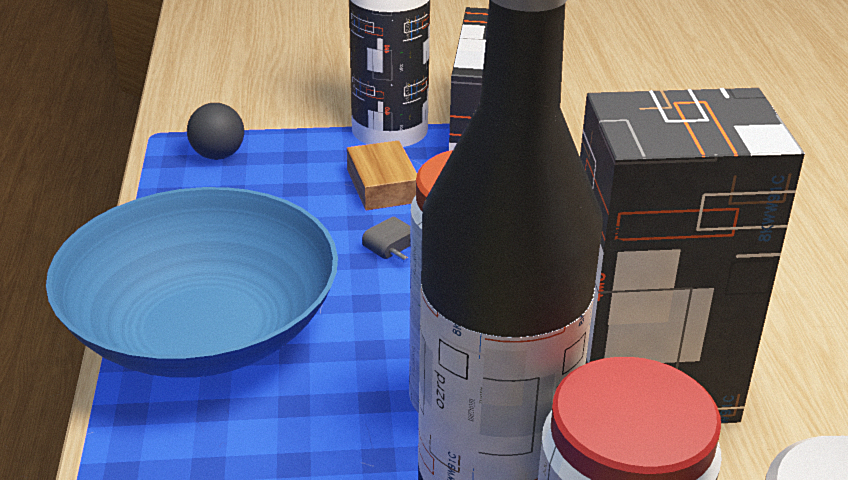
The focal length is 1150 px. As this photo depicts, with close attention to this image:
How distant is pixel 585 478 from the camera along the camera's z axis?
0.460 metres

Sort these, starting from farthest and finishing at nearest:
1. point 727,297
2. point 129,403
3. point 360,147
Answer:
point 360,147 > point 129,403 > point 727,297

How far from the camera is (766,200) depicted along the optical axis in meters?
0.562

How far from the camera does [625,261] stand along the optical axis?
576 mm

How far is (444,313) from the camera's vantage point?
484 millimetres

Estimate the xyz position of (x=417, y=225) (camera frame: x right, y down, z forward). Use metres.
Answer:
(-0.003, -0.007, 0.575)

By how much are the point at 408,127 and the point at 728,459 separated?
37.5 centimetres

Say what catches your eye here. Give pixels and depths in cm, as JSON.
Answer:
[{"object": "bowl", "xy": [193, 280], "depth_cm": 74.3}, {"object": "box", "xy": [688, 229], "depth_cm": 56.8}]

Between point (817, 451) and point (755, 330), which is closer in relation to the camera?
point (817, 451)

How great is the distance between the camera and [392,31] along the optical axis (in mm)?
836

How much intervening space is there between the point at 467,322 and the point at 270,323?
0.257 meters

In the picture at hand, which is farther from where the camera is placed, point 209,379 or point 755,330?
point 209,379

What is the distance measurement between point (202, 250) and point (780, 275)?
0.381m

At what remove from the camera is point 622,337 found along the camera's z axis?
60.5cm

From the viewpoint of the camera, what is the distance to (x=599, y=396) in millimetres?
477

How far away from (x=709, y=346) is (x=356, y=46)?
0.373 m

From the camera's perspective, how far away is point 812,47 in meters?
1.049

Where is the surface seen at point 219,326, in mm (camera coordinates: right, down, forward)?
(-125, 53, 707)
